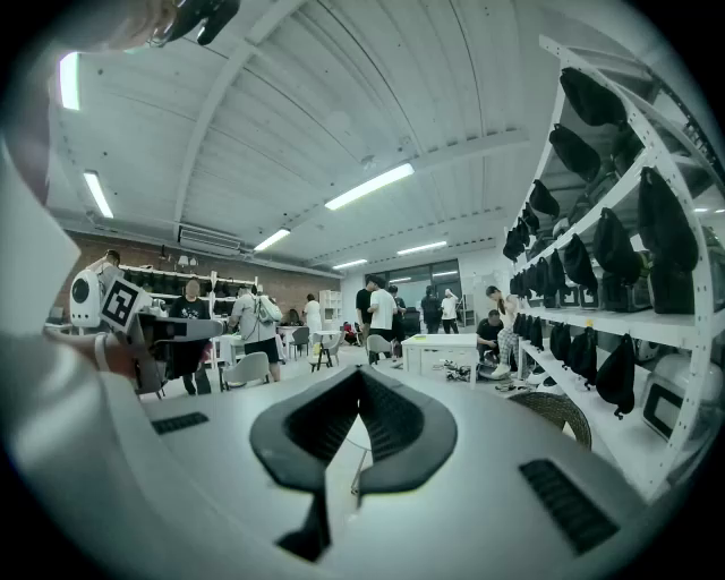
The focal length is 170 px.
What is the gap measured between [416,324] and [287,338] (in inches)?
141.00

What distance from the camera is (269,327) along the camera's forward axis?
2.17 m

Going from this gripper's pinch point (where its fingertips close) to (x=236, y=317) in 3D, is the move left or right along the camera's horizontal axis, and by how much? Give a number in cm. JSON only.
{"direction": "left", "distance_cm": 175.9}

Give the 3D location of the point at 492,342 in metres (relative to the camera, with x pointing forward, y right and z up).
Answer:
(2.304, 2.124, -0.982)

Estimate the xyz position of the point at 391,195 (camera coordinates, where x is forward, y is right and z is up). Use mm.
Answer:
(2555, 475, 1403)

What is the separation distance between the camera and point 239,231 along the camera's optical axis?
319.6 cm

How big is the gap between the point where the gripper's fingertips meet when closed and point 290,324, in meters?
5.45

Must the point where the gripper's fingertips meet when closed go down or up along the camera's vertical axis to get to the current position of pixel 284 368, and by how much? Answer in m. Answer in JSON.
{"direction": "down", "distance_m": 1.721}

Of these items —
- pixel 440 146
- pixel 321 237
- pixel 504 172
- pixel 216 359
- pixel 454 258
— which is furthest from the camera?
pixel 454 258

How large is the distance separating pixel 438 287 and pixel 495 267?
173.6 cm

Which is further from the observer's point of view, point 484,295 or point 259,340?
point 484,295

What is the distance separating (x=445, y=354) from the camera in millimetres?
3507

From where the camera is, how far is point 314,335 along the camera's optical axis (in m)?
3.29

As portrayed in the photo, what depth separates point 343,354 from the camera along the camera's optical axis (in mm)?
4260

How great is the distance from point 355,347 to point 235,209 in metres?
4.58

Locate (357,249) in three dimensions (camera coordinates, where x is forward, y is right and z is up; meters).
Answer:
(4.629, -0.122, 0.900)

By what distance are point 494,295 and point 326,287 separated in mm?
5233

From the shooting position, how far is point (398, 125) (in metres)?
1.35

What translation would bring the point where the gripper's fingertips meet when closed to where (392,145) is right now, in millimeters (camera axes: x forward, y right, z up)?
(1505, 354, 1601)

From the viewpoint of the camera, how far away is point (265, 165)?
1728 millimetres

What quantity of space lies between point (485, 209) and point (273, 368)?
15.257 ft

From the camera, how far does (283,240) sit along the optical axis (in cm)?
395.5

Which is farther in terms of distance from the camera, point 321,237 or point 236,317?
point 321,237

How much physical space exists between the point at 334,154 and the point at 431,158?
112.7cm

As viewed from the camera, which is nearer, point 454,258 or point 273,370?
point 273,370

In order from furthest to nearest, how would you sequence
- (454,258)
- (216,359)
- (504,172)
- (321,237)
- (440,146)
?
(454,258), (321,237), (216,359), (504,172), (440,146)

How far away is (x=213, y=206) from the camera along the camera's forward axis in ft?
7.29
